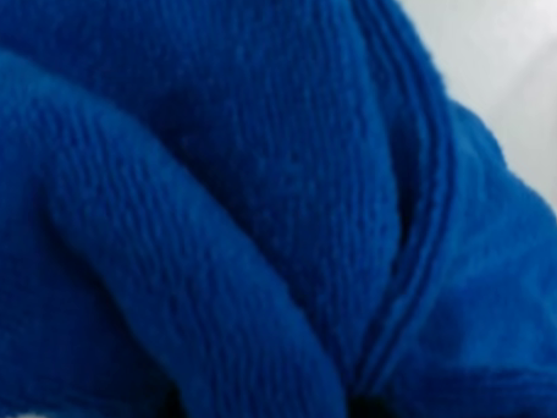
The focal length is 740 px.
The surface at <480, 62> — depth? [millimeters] 168
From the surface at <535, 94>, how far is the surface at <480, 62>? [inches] 0.6
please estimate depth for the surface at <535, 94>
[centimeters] 17.3
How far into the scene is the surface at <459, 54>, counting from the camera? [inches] 6.5
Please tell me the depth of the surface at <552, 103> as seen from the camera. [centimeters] 17.5
